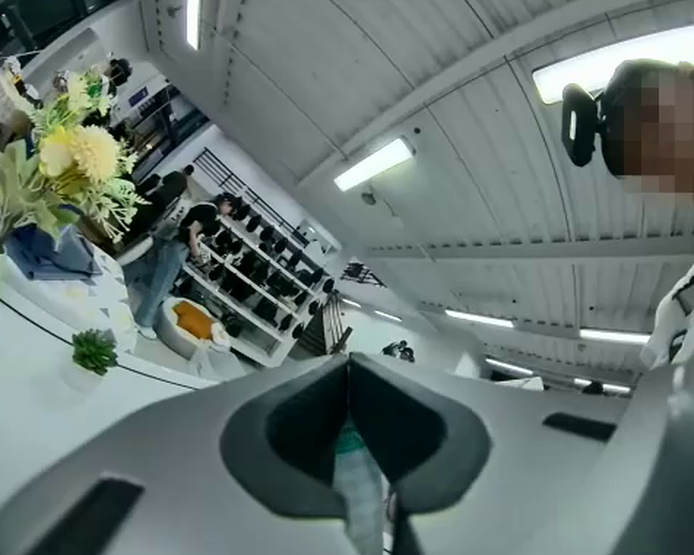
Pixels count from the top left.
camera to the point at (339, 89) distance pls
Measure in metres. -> 1.622 m.
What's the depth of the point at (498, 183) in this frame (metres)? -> 1.631 m.
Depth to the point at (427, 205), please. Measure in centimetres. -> 243.3 cm.
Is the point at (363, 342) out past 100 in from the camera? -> Yes.
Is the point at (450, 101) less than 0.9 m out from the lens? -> No.
